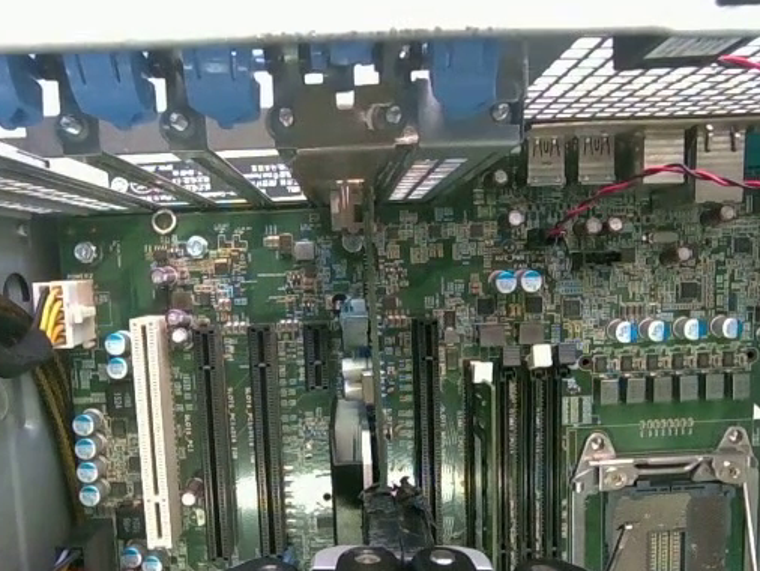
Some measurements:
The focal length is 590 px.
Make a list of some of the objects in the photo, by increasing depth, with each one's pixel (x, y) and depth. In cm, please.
blue plastic clip: [116, 89]; 9.8 cm
blue plastic clip: [221, 86]; 9.9 cm
blue plastic clip: [463, 72]; 10.0 cm
white power connector: [77, 320]; 20.5 cm
white expansion slot: [150, 362]; 21.4 cm
silver capacitor: [161, 275]; 22.1 cm
silver capacitor: [95, 469]; 22.2 cm
silver capacitor: [193, 492]; 22.2 cm
silver capacitor: [93, 495]; 22.2 cm
black expansion slot: [316, 340]; 22.3 cm
black memory slot: [424, 331]; 22.4 cm
black memory slot: [262, 340]; 22.5 cm
black expansion slot: [218, 499]; 22.9 cm

